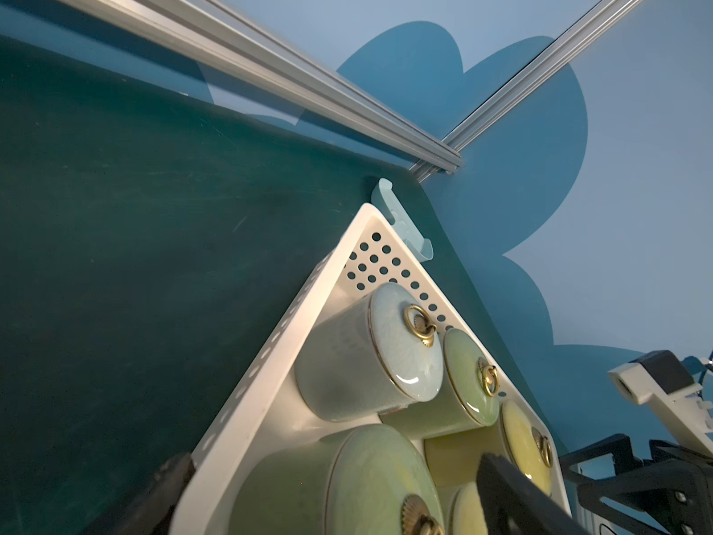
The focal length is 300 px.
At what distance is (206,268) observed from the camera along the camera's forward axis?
0.207m

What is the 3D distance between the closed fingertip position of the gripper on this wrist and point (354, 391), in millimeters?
98

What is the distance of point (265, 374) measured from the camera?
0.125 m

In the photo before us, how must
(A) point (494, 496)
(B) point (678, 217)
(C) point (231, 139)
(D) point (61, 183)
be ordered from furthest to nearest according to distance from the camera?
(B) point (678, 217) → (C) point (231, 139) → (D) point (61, 183) → (A) point (494, 496)

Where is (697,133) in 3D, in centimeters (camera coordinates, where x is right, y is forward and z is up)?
(54.5, 53.0, 20.0)

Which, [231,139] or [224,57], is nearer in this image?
[224,57]

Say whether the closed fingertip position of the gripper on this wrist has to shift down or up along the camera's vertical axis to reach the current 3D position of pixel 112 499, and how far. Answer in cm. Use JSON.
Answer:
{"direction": "down", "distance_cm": 3.9}

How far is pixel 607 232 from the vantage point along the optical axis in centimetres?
59.2

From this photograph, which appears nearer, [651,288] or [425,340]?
[425,340]

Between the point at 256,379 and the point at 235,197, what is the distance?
18.4 cm

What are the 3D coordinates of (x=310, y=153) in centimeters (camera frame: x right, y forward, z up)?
(-6.0, 39.1, 13.5)

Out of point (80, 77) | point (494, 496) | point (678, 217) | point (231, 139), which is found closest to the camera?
point (494, 496)

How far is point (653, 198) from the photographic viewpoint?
560 mm

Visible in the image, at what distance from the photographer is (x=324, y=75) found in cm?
31.7

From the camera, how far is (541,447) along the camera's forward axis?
0.247 meters

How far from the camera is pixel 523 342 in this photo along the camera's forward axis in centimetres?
67.0

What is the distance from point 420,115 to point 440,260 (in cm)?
25.0

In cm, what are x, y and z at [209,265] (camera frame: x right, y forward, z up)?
(-10.6, 21.0, 0.1)

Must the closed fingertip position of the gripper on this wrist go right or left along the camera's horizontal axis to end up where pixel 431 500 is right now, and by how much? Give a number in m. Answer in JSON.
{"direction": "right", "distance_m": 0.040}

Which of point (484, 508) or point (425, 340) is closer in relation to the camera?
point (484, 508)

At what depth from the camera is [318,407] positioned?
0.209 meters

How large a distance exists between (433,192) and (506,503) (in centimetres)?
73.0

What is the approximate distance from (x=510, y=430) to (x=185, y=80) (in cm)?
38.6

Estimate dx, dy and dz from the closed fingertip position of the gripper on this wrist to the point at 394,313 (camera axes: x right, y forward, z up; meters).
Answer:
(0.029, 0.100, 0.029)

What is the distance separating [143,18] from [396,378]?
255 millimetres

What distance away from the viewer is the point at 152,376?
0.504 feet

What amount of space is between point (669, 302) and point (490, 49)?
508 mm
